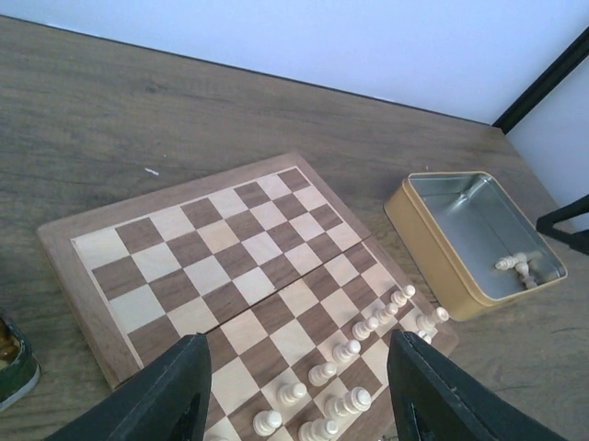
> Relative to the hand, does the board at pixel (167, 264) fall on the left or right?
left
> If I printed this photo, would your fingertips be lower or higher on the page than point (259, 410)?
higher
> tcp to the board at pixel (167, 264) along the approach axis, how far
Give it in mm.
188 mm
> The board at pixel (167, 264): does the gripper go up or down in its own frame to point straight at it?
down
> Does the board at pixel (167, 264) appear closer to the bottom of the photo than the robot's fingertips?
no
